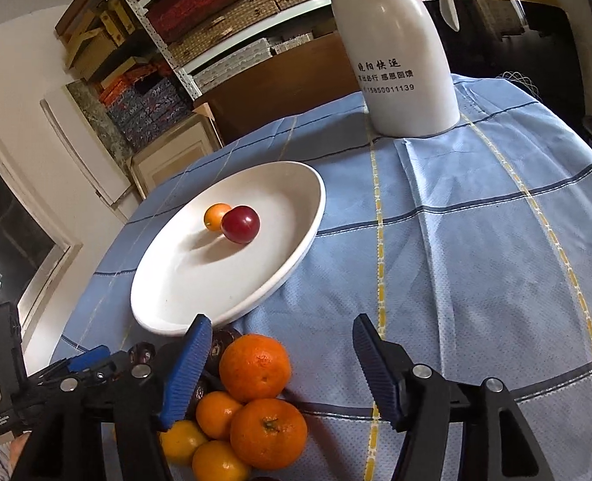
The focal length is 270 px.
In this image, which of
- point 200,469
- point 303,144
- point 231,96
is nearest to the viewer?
point 200,469

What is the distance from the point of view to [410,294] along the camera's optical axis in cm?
17.6

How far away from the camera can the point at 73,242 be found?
1050 millimetres

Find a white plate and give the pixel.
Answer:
(281, 267)

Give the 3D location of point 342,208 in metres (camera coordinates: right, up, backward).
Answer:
(0.049, 0.033, -0.275)

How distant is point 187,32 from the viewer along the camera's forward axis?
843 millimetres

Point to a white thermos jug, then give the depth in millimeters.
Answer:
(398, 55), 243 millimeters

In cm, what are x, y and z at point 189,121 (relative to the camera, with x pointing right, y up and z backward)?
(-50.5, 57.7, -112.2)

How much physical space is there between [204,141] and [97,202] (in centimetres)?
71.4

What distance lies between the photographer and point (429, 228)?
0.675 feet

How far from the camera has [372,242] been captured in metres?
0.227

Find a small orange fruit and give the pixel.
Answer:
(215,216)

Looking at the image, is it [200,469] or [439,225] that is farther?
[439,225]

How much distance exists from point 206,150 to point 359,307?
1208mm

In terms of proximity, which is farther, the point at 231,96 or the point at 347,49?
the point at 231,96

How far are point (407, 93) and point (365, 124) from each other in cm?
12.4

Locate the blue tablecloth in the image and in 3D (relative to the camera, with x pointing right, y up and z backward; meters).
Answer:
[476,237], at (0.145, 0.004, -0.179)

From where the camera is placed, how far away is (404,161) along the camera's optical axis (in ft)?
0.925

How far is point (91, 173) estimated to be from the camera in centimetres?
113.8

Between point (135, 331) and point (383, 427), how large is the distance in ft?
0.989

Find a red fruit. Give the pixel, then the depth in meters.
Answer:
(240, 224), 0.267 meters

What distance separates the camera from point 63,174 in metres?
0.981
